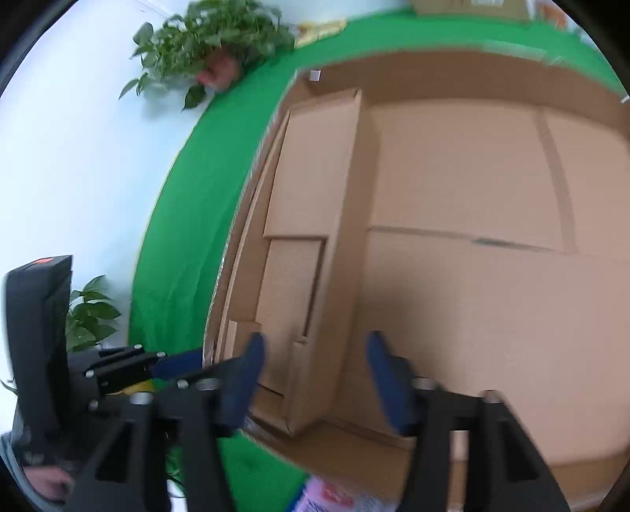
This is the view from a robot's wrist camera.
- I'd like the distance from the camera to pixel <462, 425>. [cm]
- ~6.2 centimetres.
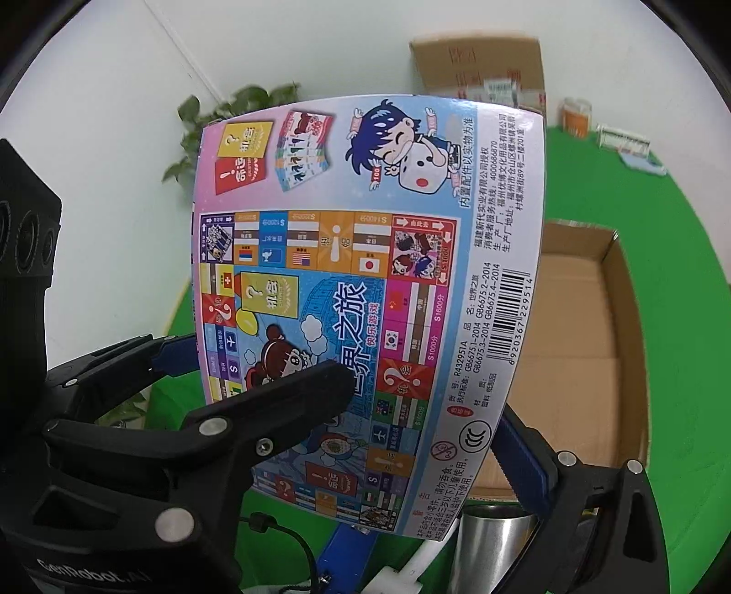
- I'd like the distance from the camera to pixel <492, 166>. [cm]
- ~6.8 centimetres.
